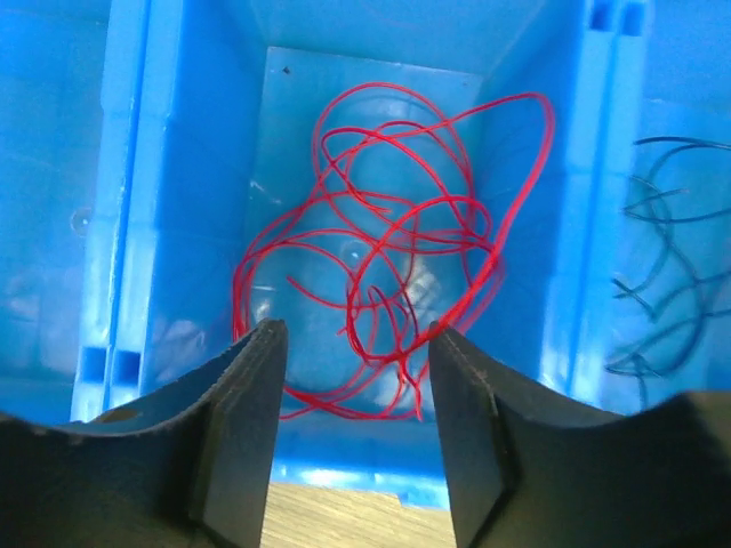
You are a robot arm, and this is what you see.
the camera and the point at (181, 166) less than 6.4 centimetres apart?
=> No.
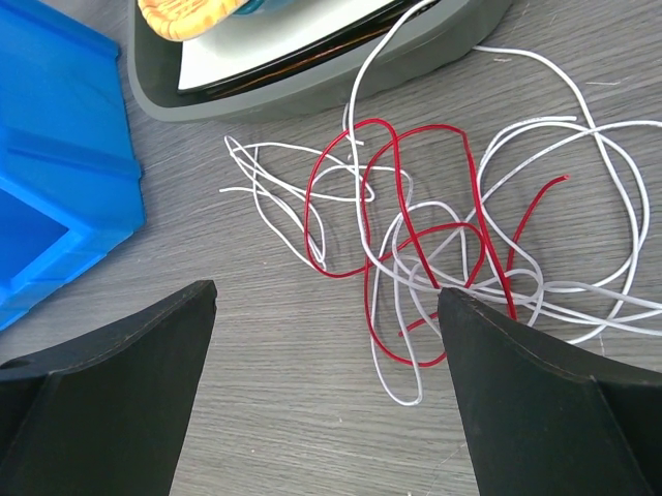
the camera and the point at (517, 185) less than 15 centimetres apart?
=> No.
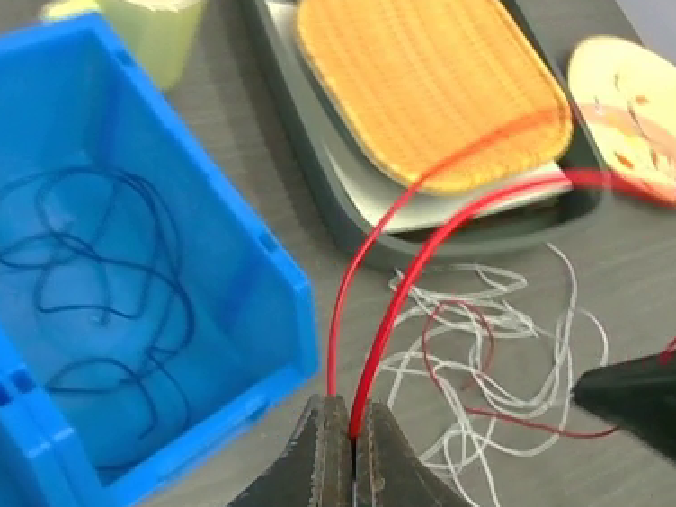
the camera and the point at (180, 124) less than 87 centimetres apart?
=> Yes.
